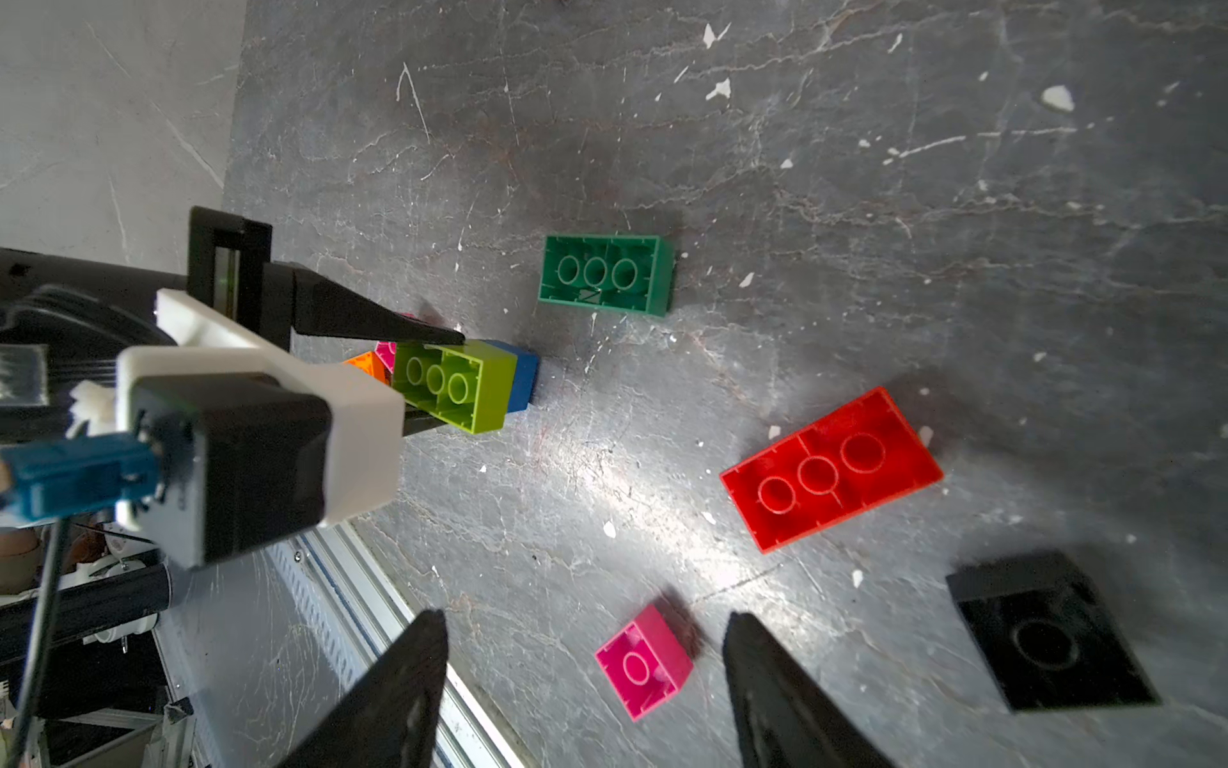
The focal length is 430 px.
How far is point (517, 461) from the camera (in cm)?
27.0
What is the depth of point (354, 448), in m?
0.106
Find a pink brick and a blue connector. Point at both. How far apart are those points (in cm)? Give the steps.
Pink brick: pixel (645, 662), depth ~ 19.9 cm
Blue connector: pixel (87, 473), depth ~ 8.0 cm
Difference across the image ~ 15.8 cm
Depth difference = 19.9 - 8.0 = 11.9 cm
Straight-line distance = sqrt(difference across the image**2 + depth difference**2) = sqrt(15.8**2 + 11.9**2) = 19.8 cm
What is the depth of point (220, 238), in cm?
14.4
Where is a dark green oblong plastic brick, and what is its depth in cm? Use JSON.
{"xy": [603, 273], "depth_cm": 21.6}
